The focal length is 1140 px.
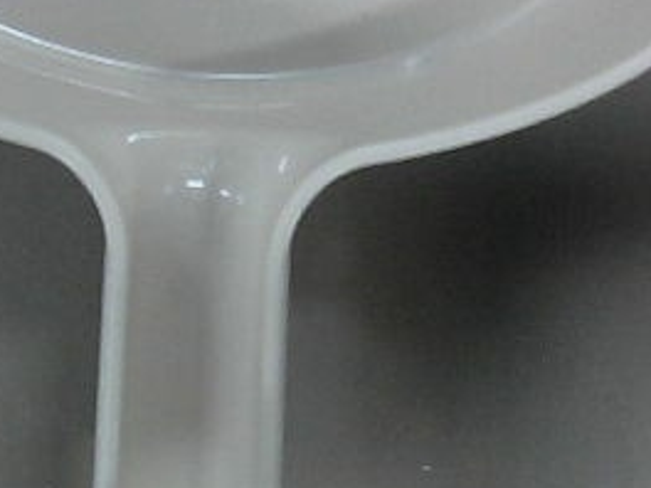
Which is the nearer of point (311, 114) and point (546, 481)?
point (311, 114)

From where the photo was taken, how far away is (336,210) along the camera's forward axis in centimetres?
25.1

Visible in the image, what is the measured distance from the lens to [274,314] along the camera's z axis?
22.3cm

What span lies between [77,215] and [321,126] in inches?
2.29

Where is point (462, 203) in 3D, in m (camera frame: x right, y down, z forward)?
(0.029, -0.009, 0.254)

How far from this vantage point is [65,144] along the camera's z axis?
21.0 centimetres

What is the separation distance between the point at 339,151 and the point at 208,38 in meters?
0.038

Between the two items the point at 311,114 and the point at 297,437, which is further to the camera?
the point at 297,437

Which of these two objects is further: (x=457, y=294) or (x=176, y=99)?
(x=457, y=294)

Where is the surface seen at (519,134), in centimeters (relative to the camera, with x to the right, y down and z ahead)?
(4.1, -2.3, 25.4)

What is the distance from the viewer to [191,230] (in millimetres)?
219

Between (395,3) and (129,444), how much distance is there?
0.339 ft

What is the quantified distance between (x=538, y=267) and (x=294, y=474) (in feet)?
0.233

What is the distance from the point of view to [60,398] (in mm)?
249

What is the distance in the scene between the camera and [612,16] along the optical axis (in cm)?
22.8

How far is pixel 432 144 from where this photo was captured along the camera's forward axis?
221mm

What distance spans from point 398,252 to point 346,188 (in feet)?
0.059

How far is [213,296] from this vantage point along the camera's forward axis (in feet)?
0.721

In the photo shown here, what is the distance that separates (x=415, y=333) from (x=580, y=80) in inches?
2.64

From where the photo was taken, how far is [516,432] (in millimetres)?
259

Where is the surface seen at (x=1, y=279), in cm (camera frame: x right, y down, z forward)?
(-7.1, 0.8, 24.6)
